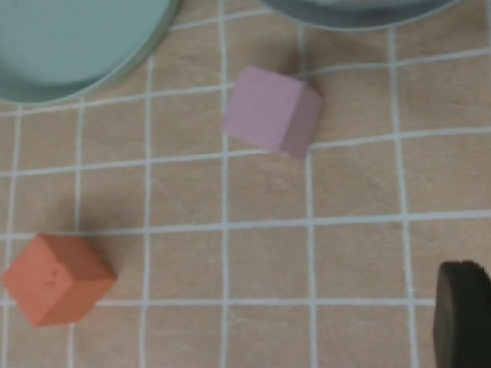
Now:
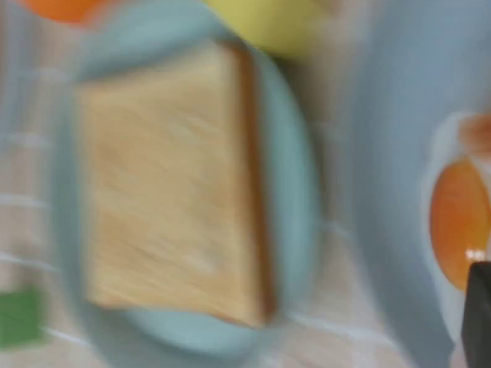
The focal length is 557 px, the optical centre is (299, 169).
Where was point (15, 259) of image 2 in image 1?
out of view
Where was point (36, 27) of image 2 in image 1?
out of view
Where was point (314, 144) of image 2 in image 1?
out of view
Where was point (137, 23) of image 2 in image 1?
out of view
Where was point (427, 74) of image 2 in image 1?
out of view
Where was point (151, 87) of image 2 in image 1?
out of view
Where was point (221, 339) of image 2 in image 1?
[99, 72]
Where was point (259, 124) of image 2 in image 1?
out of view
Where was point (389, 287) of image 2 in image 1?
out of view
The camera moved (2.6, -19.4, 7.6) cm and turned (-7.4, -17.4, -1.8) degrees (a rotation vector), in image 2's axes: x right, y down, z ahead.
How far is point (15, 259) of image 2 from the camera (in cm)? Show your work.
Same point in image 1: out of view, so can't triangulate
Depth by eye: about 40.4 cm
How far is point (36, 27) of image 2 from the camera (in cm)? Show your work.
Same point in image 1: out of view, so can't triangulate
Depth by eye: about 37.3 cm
